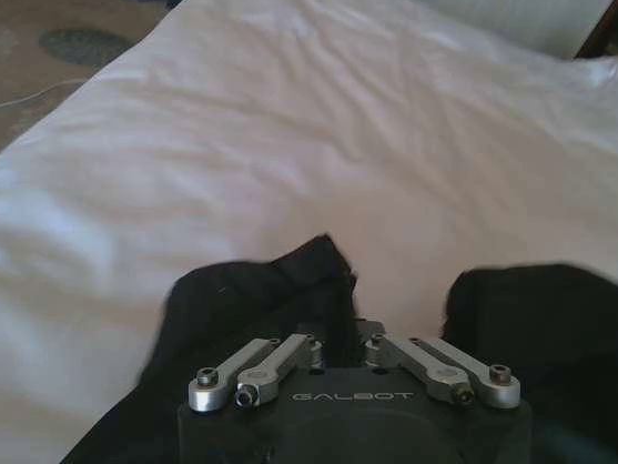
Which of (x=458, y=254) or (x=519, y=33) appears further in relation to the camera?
(x=519, y=33)

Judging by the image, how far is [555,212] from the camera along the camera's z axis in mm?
592

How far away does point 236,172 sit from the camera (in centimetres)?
45.3

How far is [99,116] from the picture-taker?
47.3 centimetres

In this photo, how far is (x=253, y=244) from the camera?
0.395 m

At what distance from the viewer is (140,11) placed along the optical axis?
90.75 inches

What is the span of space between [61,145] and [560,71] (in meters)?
1.400

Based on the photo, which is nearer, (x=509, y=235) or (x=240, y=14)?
(x=509, y=235)

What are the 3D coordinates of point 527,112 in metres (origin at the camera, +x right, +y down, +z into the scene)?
(0.449, -0.245, 0.885)

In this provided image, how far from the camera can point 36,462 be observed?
236 mm

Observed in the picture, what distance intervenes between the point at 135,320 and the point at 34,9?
2291 millimetres

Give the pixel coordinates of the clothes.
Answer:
(247, 303)

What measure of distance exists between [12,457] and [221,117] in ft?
1.285

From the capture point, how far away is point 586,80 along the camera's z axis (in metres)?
1.314

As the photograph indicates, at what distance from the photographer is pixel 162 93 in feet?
1.743

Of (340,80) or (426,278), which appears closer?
(426,278)

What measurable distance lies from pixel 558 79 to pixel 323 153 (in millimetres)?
1028

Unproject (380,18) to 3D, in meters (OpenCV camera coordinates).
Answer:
(0.176, -0.529, 1.073)
